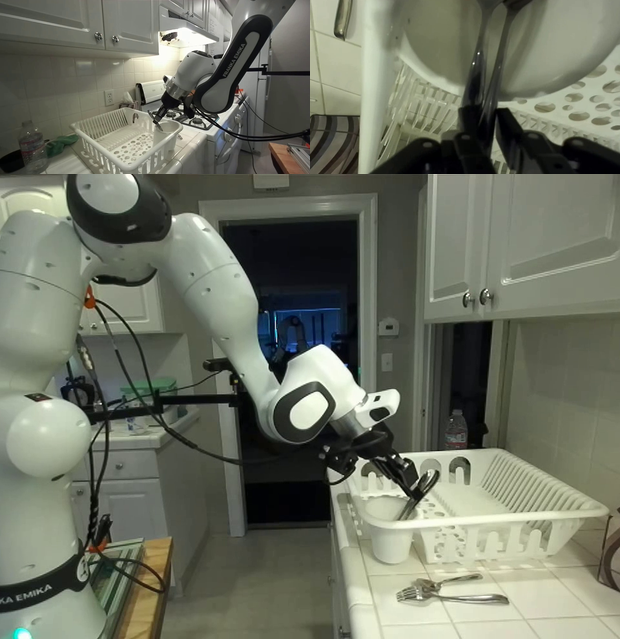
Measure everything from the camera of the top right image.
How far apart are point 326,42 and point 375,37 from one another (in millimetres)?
220

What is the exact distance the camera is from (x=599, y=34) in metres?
0.134

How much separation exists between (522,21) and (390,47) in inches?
3.10

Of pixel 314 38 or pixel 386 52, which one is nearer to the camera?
pixel 386 52

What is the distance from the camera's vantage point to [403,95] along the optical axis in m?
0.358

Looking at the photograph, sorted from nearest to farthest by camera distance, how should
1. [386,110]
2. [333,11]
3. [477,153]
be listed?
[477,153] < [386,110] < [333,11]

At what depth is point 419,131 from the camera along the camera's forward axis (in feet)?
1.454

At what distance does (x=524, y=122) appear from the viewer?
360 mm

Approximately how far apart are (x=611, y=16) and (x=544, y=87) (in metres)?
0.051

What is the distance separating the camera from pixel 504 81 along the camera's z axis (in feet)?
0.560

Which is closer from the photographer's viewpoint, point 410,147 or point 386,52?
point 410,147

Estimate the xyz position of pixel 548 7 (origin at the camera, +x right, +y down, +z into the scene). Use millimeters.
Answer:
(45, -43, 151)

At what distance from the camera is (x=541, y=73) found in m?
0.162

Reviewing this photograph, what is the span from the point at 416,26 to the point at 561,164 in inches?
4.10

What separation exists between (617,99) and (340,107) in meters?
0.405

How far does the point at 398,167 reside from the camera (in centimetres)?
10.0

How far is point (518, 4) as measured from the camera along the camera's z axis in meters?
0.149

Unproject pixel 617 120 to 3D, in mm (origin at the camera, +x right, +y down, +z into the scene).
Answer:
(182, 40, 341)

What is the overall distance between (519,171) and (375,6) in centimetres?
10.6

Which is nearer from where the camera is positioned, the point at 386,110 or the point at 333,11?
the point at 386,110

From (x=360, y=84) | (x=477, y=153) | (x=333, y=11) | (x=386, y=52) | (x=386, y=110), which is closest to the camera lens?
(x=477, y=153)

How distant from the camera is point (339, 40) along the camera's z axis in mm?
314

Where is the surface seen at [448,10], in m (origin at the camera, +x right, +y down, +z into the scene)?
(-0.011, -0.048, 0.168)
